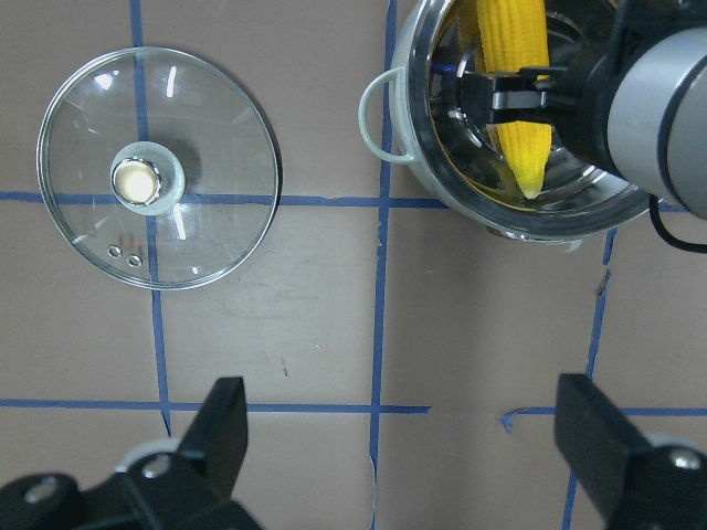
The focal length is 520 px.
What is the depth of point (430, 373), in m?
0.58
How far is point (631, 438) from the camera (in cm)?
10.9
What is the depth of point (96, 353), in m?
0.57
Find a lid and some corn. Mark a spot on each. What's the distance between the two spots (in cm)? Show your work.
Lid: pixel (158, 160), depth: about 47.2 cm
Corn: pixel (512, 24), depth: about 40.2 cm
Offset across the image: about 31.6 cm
Depth offset = 47.2 - 40.2 = 7.0 cm
Straight-line distance = sqrt(offset across the image^2 + depth offset^2) = sqrt(31.6^2 + 7.0^2) = 32.4 cm
